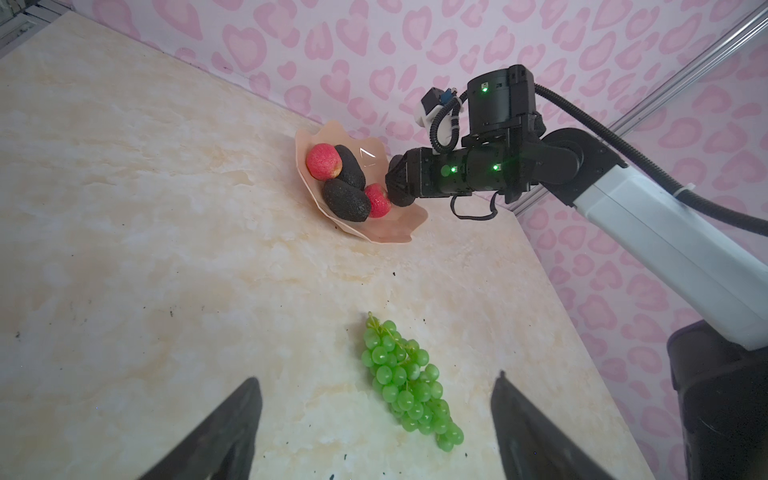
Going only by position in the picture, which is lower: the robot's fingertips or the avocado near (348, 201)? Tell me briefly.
The robot's fingertips are lower in the picture.

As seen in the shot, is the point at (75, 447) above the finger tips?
no

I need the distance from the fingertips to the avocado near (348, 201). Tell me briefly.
roughly 0.349 m

